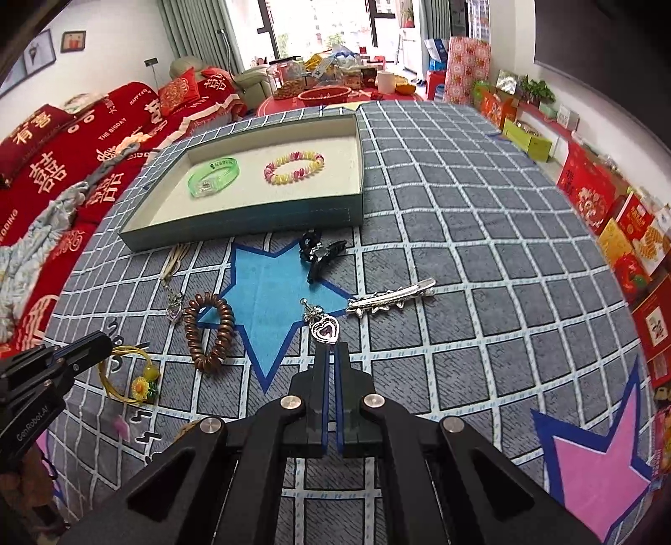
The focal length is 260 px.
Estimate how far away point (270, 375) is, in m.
0.156
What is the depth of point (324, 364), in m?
0.102
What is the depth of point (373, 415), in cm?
6.9
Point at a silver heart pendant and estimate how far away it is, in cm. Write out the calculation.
Pixel: (325, 330)
Endpoints: (310, 329), (339, 329)
Size in pixels = 339 - 310 = 29 px
Real size ≈ 1.9 cm
Depth = focal length × real size / size in pixels = 260 × 1.9 / 29 = 17.0 cm
